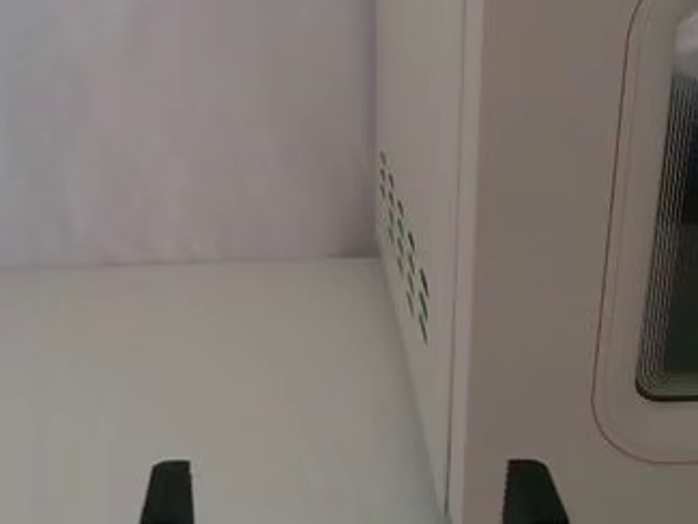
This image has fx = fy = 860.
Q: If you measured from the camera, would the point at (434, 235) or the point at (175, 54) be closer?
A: the point at (434, 235)
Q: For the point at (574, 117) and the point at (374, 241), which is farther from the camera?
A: the point at (374, 241)
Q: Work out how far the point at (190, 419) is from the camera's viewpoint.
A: about 406 millimetres
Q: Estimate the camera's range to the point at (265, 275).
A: about 536 millimetres
